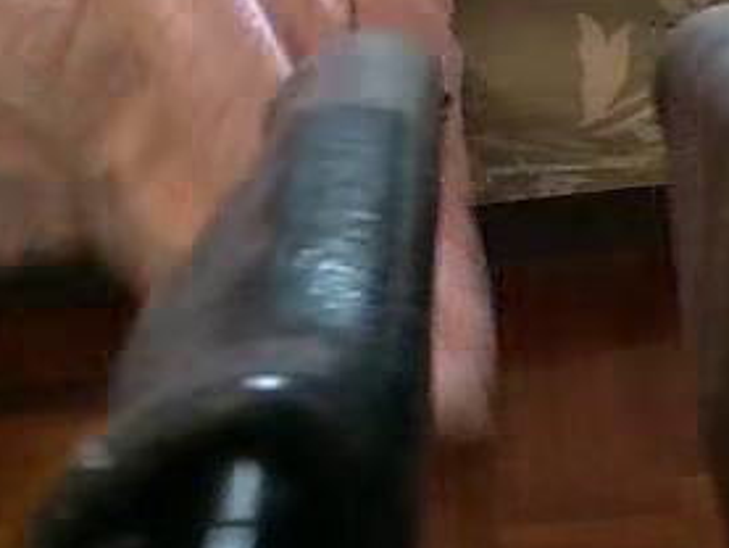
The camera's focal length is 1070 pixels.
Can you tell me which is farther away, point (246, 449) or point (30, 180)? Point (30, 180) sits farther back.
which is nearer, point (114, 30) or point (51, 222) Point (114, 30) sits closer.
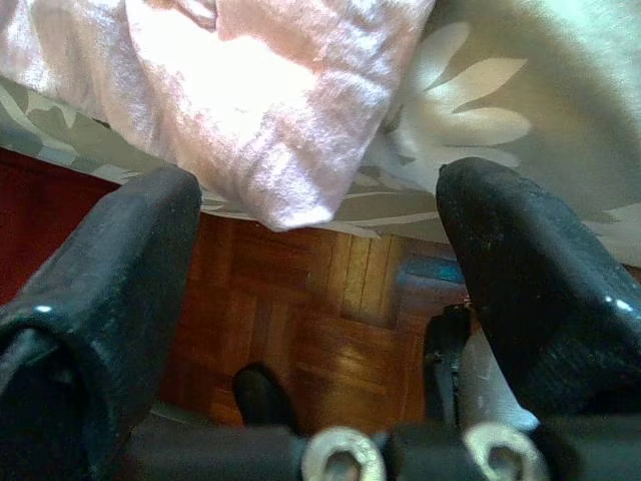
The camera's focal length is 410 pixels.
Can you tell me which is farther away, point (110, 392) or point (581, 119)? Point (581, 119) sits farther back.
which is nearer, point (247, 115) or point (497, 305) Point (497, 305) sits closer.
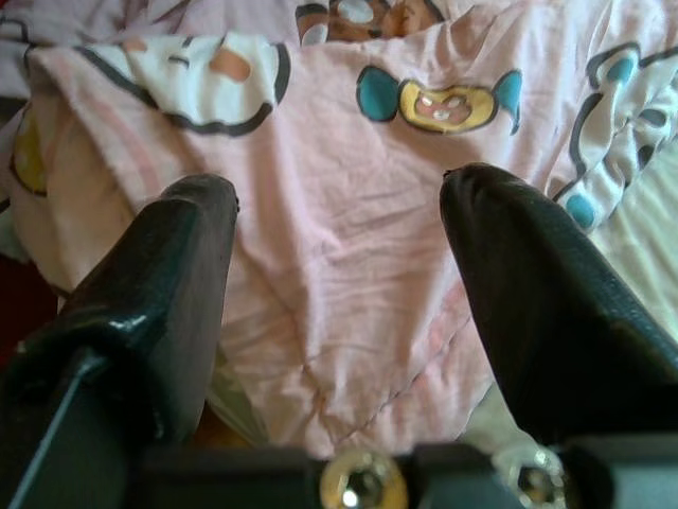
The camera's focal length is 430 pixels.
Can you tell me which is farther away, point (473, 293) or point (367, 424)? Point (367, 424) sits farther back.
which is nearer, point (466, 422) or point (648, 68) Point (466, 422) sits closer.
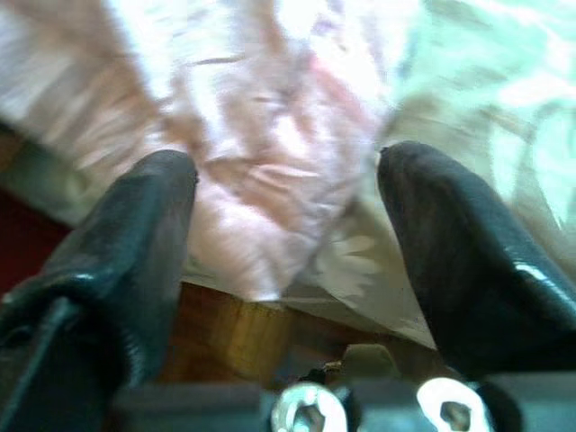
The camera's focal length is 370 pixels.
Can you tell me which is farther away, point (432, 312) or point (248, 59)? Point (248, 59) sits farther back.
which is nearer, point (503, 121) or point (15, 371) Point (15, 371) sits closer.
